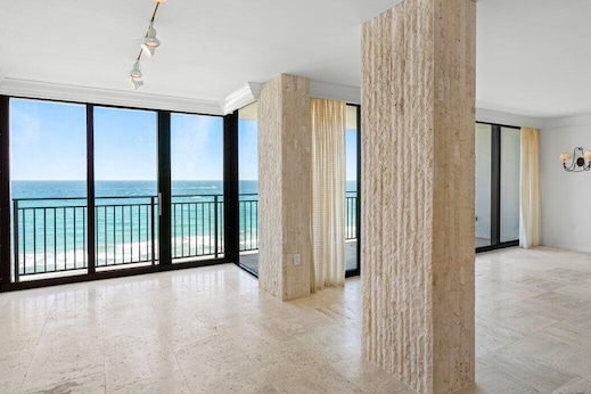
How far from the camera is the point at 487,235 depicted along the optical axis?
24.5 ft

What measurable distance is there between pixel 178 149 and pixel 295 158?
2.21m

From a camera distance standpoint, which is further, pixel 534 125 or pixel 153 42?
pixel 534 125

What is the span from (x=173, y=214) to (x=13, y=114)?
7.58 ft

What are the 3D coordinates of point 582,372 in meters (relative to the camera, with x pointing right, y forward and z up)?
(1.98, 2.53, -1.21)

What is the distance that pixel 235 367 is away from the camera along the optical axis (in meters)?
2.56

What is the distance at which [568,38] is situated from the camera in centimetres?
284

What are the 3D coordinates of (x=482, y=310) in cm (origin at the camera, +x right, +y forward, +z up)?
(190, 367, -114)

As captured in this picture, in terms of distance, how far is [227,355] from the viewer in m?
2.71

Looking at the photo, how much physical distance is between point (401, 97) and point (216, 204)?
4.09 metres

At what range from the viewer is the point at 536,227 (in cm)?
707

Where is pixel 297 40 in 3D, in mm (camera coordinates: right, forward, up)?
(18, 2816, 1298)

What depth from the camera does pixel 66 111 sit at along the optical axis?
4.90 m

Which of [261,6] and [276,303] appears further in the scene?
[276,303]

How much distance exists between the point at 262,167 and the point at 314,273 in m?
1.42

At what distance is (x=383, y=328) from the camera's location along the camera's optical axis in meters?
2.47

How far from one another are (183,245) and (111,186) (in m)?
1.53

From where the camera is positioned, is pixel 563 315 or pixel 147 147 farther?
pixel 147 147

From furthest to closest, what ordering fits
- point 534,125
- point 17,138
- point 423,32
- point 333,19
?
point 534,125, point 17,138, point 333,19, point 423,32

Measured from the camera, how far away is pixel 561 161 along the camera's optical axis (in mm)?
6836

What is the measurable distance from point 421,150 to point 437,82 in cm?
41

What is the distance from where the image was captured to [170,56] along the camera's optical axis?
319 cm

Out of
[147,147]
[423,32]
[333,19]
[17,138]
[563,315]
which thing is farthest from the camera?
[147,147]
